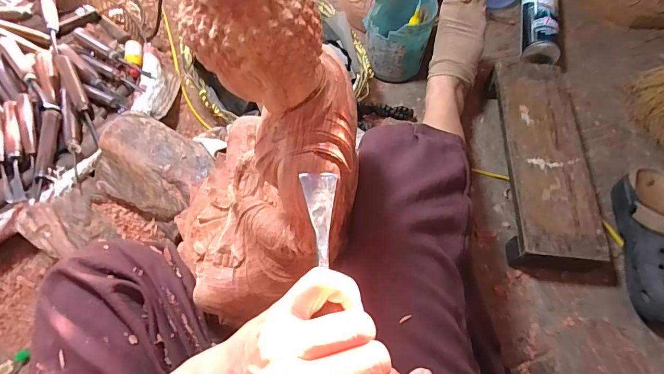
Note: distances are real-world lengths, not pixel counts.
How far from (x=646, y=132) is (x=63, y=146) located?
2.923 ft

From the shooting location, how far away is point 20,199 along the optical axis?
1.543 feet

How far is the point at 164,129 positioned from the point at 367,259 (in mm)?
353

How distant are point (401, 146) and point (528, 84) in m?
0.34

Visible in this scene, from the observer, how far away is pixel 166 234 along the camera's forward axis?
1.587ft

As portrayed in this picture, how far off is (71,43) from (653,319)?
93.4 cm

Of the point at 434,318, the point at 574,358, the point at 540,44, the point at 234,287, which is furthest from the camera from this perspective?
the point at 540,44

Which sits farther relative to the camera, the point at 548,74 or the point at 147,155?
the point at 548,74

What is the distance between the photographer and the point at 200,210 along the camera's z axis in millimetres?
420

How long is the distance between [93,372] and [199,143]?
281 mm

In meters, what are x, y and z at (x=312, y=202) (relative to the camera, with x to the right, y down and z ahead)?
(-0.011, 0.009, 0.222)

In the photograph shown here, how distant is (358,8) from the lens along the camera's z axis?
706mm

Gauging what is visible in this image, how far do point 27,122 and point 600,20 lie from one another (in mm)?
1021

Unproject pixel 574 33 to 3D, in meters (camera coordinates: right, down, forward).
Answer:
(0.478, -0.303, 0.734)

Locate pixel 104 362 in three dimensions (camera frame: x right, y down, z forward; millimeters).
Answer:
(-184, 142, 309)

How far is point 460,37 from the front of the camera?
563 mm

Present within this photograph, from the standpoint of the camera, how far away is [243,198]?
34.4cm

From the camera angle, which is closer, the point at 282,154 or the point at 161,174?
the point at 282,154

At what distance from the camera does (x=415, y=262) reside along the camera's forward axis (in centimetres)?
27.9

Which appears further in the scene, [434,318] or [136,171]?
[136,171]

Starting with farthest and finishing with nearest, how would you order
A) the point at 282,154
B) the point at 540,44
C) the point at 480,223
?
1. the point at 540,44
2. the point at 480,223
3. the point at 282,154

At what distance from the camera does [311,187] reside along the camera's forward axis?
8.86 inches

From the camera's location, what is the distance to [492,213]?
55.6 cm
